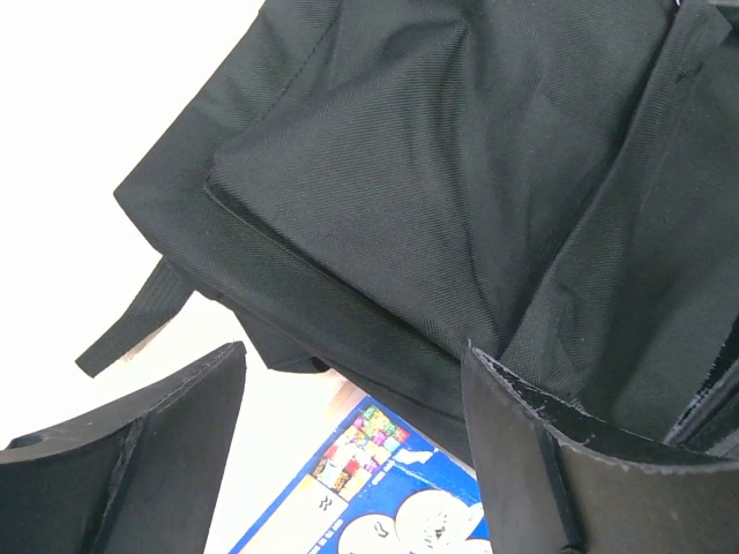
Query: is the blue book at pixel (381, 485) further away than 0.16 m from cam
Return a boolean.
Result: True
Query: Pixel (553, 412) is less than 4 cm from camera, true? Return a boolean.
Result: False
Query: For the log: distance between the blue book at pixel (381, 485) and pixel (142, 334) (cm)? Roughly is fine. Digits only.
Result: 16
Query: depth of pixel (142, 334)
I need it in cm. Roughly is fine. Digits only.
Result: 26
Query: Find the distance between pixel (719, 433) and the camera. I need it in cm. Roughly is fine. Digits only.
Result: 14
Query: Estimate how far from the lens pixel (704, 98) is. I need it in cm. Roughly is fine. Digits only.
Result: 25
